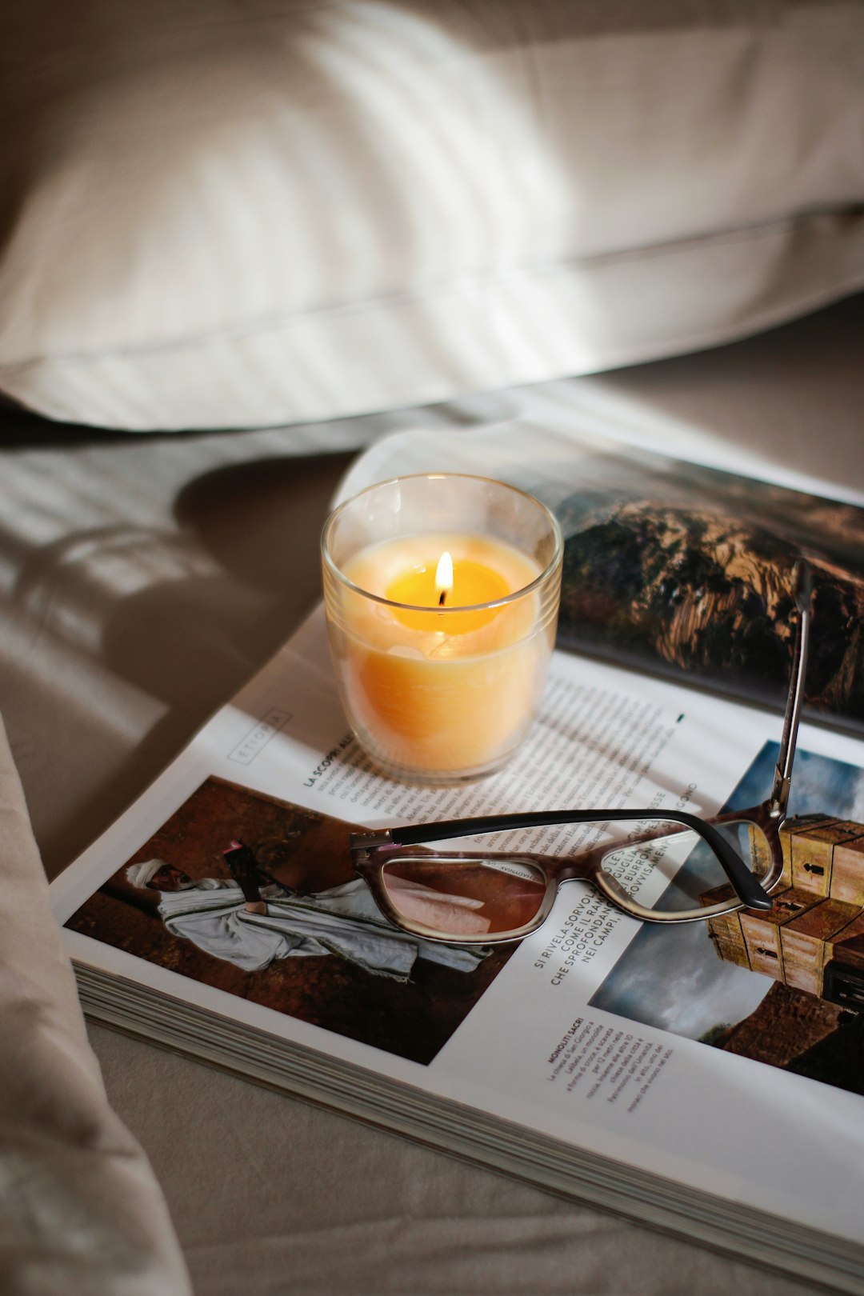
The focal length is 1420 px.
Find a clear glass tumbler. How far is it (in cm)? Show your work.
Pixel: (441, 621)
Edge pixels: (438, 782), (443, 474)
Apparent size = sqrt((443 - 438)**2 + (782 - 474)**2) = 308 px
Actual size ~ 9.6 cm
Distance from the camera = focal length * actual size / apparent size = 1420 * 9.6 / 308 = 44.3 cm
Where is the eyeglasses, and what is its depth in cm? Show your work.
Pixel: (615, 862)
Edge pixels: (382, 909), (786, 800)
Apparent size = sqrt((786 - 382)**2 + (909 - 800)**2) = 418 px
Actual size ~ 12.4 cm
Distance from the camera = focal length * actual size / apparent size = 1420 * 12.4 / 418 = 42.1 cm
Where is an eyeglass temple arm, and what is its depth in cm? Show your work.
Pixel: (793, 691)
Edge pixels: (780, 815), (806, 564)
Apparent size = sqrt((806 - 780)**2 + (815 - 564)**2) = 252 px
Actual size ~ 8.2 cm
Distance from the camera = focal length * actual size / apparent size = 1420 * 8.2 / 252 = 46.2 cm
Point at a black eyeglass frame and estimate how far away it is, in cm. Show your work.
Pixel: (591, 858)
Edge pixels: (377, 905), (789, 777)
Apparent size = sqrt((789 - 377)**2 + (905 - 777)**2) = 431 px
Actual size ~ 12.8 cm
Distance from the camera = focal length * actual size / apparent size = 1420 * 12.8 / 431 = 42.2 cm
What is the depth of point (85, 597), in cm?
52.7
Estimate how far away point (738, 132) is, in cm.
56.5
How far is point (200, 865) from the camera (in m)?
0.428
